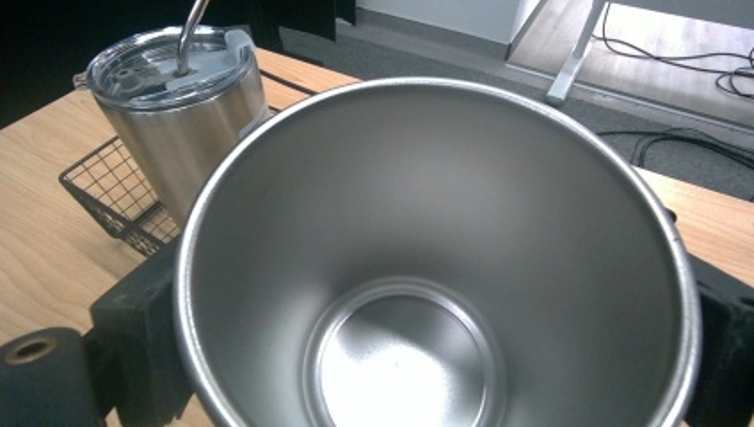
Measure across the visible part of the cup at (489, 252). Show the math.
True span ≈ 8.3 cm
Opposite edges: (178, 252), (685, 252)
Span in the image = 685 - 178 = 507 px
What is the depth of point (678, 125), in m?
1.47
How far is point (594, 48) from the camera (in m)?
1.79
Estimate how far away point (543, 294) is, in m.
0.09
